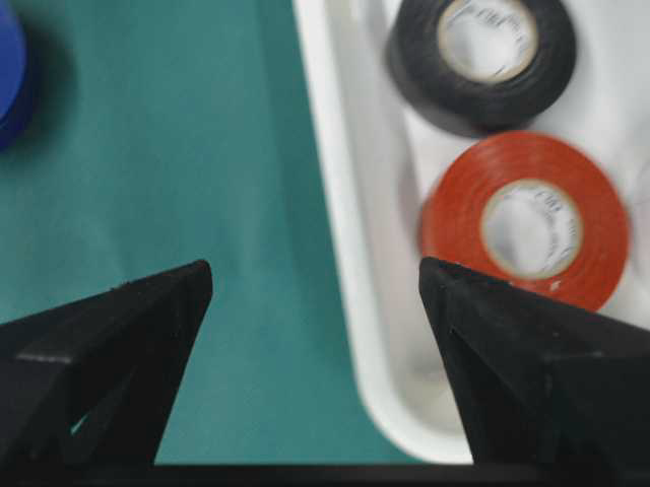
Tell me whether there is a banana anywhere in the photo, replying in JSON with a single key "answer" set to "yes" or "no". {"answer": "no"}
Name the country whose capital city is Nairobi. Kenya
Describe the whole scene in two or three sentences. A white tray with a raised rim sits on a green surface, holding a black roll of tape and a red-orange one. A blue rounded object is partly visible at the upper left. Two dark gripper fingers reach in from the lower corners of the view.
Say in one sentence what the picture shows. The picture shows a gripper's view of a green surface and a white tray containing rolls of tape, with part of a blue object at the left edge.
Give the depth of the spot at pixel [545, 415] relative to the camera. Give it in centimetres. I'd say 8.7 cm.
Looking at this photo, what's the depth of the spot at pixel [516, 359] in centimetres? 9.7 cm from the camera.
